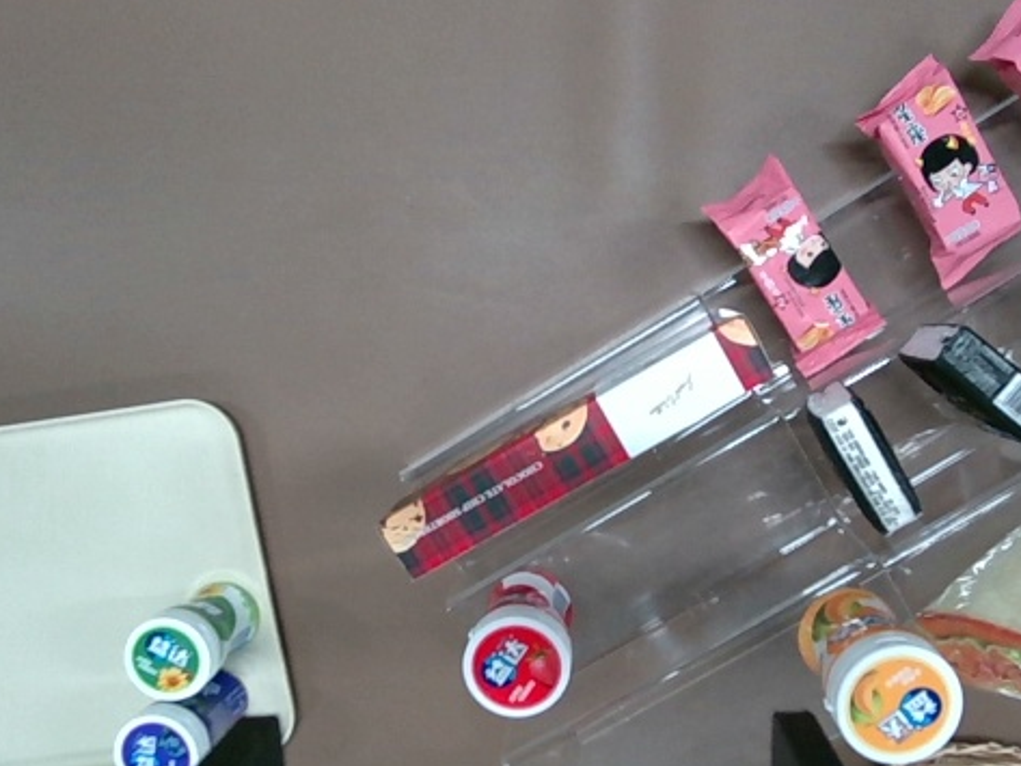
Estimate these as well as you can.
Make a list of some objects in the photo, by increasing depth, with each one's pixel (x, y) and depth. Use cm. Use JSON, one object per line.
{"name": "orange labeled bottle", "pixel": [890, 693], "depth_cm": 35.4}
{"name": "small white bottle", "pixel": [519, 659], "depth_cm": 41.6}
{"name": "small black box", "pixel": [855, 443], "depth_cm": 43.0}
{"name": "red plaid box", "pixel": [536, 469], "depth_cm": 46.5}
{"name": "pink snack packet", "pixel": [786, 253], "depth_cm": 49.3}
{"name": "small white bottle", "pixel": [178, 650], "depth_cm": 51.4}

